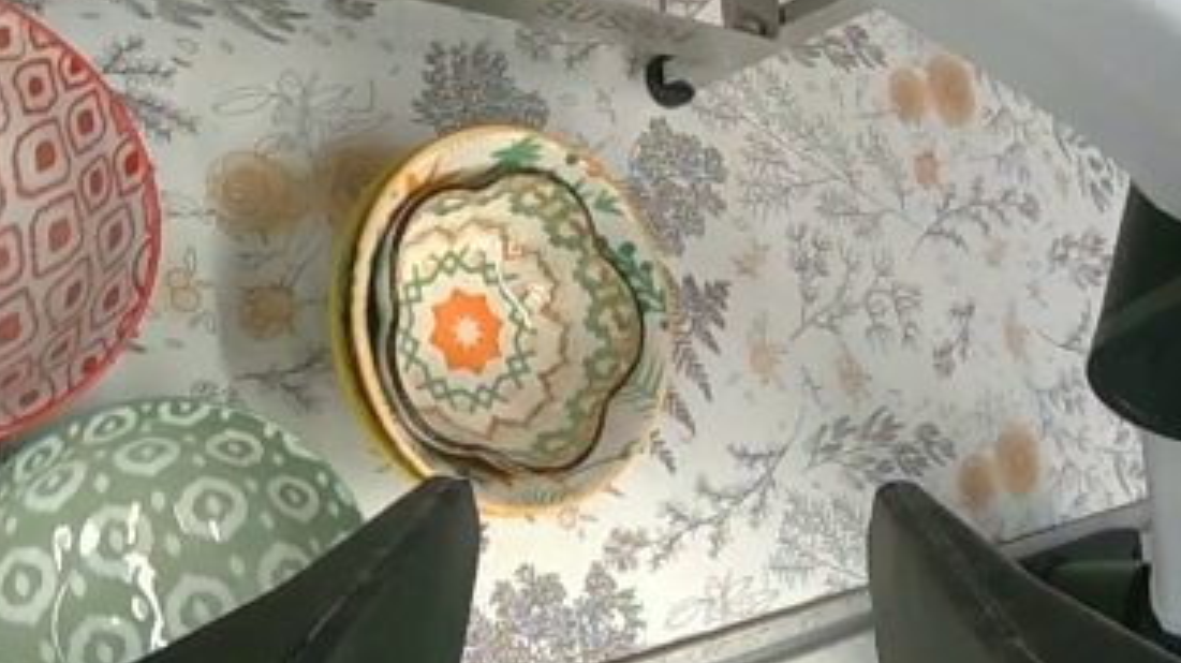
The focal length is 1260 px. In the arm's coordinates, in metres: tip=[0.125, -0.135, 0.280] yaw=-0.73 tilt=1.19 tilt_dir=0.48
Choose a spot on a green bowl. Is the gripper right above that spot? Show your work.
Green bowl: pixel (146, 516)
Where the gripper would land: (84, 548)
Gap right in the image ~ 0.015 m
Gap up in the image ~ 0.009 m
Image right, in the arm's axes = (cos(yaw), sin(yaw)) = (cos(-0.73), sin(-0.73)) = (0.745, -0.667)
Image up, in the arm's axes = (-sin(yaw), cos(yaw)) = (0.667, 0.745)
Move = gap right * image right + gap up * image up = 0.015 * (0.745, -0.667) + 0.009 * (0.667, 0.745) = (0.017, -0.003) m
Goal = tip + move = (0.125, -0.135) + (0.017, -0.003) = (0.142, -0.138) m
Distance to move = sqrt(0.017**2 + (-0.003)**2) = 0.017 m
Lined up (within 0.02 m)? 0.017 < 0.02, so yes
